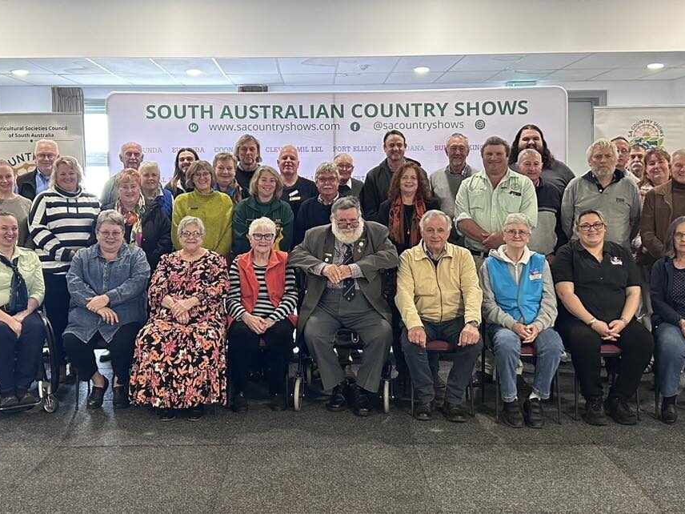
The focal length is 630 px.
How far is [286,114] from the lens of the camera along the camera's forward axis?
19.0ft

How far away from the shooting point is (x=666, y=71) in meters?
8.62

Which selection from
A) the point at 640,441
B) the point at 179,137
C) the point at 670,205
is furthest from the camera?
the point at 179,137

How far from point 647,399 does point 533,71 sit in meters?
5.71

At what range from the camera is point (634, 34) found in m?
7.48

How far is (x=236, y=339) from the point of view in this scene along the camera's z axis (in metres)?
3.42

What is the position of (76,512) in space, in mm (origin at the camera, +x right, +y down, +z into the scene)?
(-968, 931, 2221)

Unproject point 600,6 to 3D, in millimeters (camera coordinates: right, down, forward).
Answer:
(2949, -2869, 7406)

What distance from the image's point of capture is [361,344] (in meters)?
3.51

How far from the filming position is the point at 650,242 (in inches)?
151

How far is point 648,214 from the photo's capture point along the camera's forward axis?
391cm

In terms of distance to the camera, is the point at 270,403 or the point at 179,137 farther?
the point at 179,137

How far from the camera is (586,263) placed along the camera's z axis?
3.47 metres

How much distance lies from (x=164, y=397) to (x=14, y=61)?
5.93 metres

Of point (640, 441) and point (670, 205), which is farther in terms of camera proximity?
point (670, 205)

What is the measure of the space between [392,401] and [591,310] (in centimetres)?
118

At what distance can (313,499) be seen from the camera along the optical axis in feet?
7.76

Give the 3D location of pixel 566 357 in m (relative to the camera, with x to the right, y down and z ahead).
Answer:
(1.55, 0.70, 4.47)

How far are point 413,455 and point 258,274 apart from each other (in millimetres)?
1345

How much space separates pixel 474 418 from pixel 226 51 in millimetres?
5525

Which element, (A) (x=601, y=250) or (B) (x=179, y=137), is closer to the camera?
(A) (x=601, y=250)

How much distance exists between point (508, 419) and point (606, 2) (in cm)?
599

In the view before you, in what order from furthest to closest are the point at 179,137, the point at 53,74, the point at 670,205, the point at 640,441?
the point at 53,74 > the point at 179,137 > the point at 670,205 > the point at 640,441
